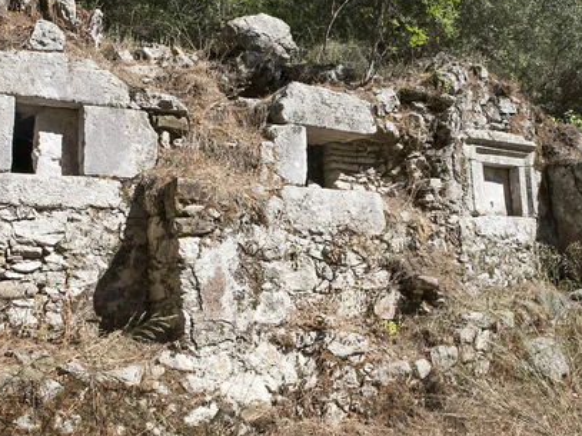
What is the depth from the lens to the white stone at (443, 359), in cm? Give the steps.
Opposite edges: (429, 357), (458, 357)
Physical size across the line of sight ~ 23.0 cm
Size in the image = 458 - 429 = 29 px
Focal length ~ 640 px
Depth = focal length * physical size / size in the image = 640 * 23.0 / 29 = 507.6 cm
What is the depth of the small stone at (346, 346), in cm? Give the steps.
Opposite edges: (326, 345), (368, 345)
Physical size across the line of sight ~ 32.5 cm
Size in the image = 368 - 326 = 42 px
Depth = focal length * physical size / size in the image = 640 * 32.5 / 42 = 495.2 cm
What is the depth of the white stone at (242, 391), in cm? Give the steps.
Opposite edges: (220, 391), (268, 388)
Physical size across the line of sight ~ 33.2 cm
Size in the image = sqrt((268 - 220)**2 + (391 - 388)**2) = 48 px
Depth = focal length * physical size / size in the image = 640 * 33.2 / 48 = 442.7 cm
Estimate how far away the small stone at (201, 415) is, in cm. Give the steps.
Opposite edges: (183, 421), (219, 409)
Physical size across the line of sight ~ 24.5 cm
Size in the image = sqrt((219 - 183)**2 + (421 - 409)**2) = 38 px
Depth = focal length * physical size / size in the image = 640 * 24.5 / 38 = 412.6 cm
